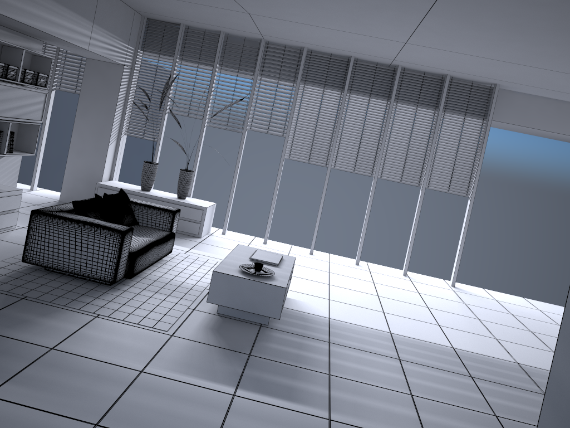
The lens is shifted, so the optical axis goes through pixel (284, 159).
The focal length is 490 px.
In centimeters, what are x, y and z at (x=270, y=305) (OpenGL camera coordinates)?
(-13, -124, -418)

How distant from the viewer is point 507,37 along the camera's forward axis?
4838mm

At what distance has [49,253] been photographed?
4.34 meters

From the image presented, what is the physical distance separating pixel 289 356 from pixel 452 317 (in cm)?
273

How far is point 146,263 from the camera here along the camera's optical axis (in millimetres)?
4799

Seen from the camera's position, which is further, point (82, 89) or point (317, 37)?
point (82, 89)

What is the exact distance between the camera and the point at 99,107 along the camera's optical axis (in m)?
7.43

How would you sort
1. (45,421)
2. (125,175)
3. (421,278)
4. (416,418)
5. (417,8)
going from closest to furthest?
1. (45,421)
2. (416,418)
3. (417,8)
4. (421,278)
5. (125,175)

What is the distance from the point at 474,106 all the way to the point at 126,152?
45.4 ft

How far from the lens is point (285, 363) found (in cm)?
363

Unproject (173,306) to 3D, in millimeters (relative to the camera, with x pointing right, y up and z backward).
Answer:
(-963, -1277, -4256)

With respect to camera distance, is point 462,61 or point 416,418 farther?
point 462,61

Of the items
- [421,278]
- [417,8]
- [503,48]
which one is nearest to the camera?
[417,8]

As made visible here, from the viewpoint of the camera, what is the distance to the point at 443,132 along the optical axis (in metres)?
7.37

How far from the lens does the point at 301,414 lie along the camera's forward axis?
9.79 feet

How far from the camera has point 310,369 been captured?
3608mm

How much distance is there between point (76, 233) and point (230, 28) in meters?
3.99

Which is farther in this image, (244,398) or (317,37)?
(317,37)

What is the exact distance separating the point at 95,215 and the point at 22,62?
2182 mm

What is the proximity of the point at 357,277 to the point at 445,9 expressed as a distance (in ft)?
12.2

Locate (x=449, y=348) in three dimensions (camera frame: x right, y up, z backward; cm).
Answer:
(156, -179, -465)

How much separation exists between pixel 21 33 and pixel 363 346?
5.20 meters

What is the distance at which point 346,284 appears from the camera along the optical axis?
6166 millimetres
